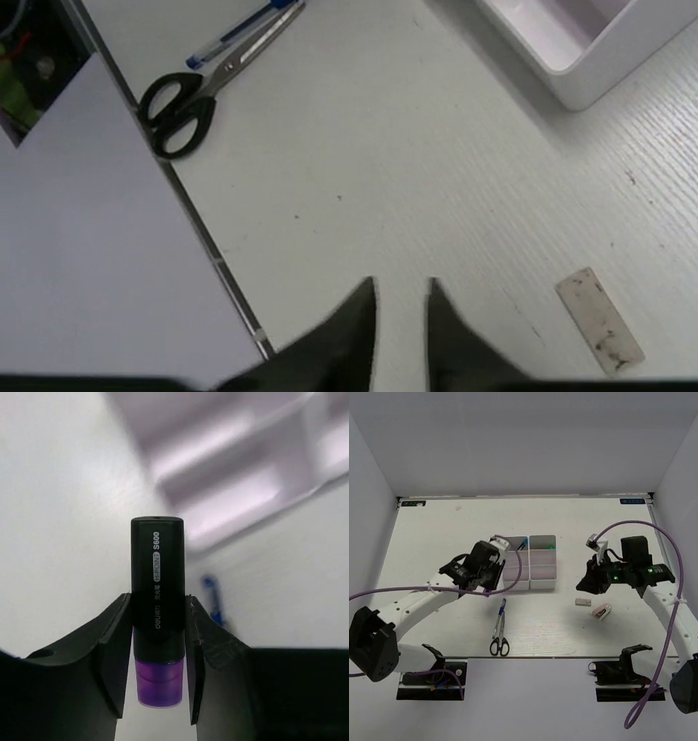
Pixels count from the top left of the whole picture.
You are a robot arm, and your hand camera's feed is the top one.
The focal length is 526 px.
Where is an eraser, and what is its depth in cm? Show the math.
Position in the image: (600, 319)
Edges: (570, 276), (627, 365)
Size in the image = √((627 - 570)² + (365 - 276)²) = 106 px
True size ≈ 5.4 cm
Depth = focal length × true size / size in the image = 526 × 5.4 / 106 = 26.8 cm
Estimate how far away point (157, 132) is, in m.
0.392
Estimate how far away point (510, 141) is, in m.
0.301
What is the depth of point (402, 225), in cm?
32.4
